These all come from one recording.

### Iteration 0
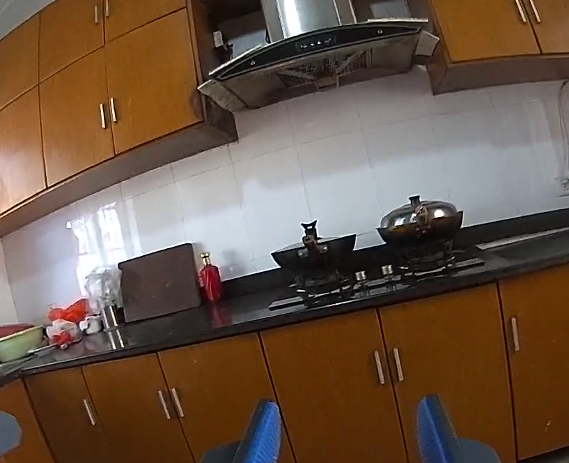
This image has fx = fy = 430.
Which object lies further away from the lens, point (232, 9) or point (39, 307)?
point (39, 307)
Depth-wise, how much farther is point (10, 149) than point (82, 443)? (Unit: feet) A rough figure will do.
approx. 1 foot

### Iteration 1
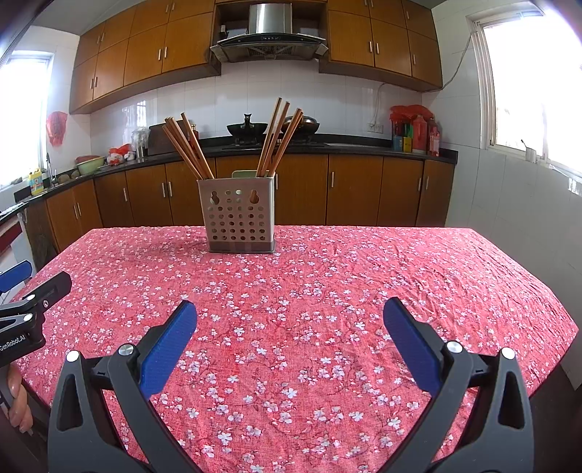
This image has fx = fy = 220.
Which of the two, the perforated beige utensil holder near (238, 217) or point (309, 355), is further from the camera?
the perforated beige utensil holder near (238, 217)
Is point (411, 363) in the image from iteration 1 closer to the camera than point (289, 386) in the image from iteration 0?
yes
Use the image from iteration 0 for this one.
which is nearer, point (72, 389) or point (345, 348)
point (345, 348)
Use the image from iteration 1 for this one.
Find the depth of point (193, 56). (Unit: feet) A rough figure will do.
approx. 4 feet
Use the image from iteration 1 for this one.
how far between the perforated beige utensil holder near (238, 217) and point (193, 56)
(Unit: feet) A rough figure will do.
approx. 6 feet
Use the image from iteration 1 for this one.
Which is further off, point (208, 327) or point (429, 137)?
point (429, 137)
